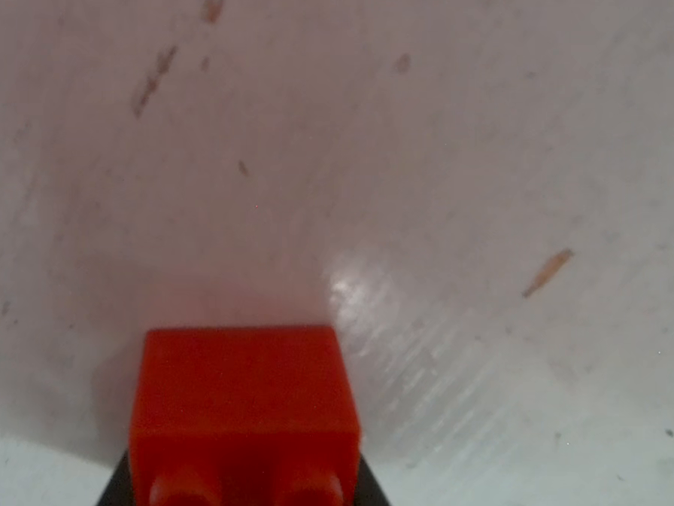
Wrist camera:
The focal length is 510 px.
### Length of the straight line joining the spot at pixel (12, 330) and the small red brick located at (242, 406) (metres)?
0.040 metres

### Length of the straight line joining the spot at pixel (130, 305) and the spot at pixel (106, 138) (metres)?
0.027 metres

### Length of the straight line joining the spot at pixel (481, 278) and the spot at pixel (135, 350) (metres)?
0.058 metres

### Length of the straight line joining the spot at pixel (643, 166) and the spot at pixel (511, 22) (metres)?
0.031 metres

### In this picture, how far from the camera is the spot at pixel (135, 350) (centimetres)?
8.3 centimetres

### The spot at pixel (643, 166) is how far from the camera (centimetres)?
8.3 centimetres

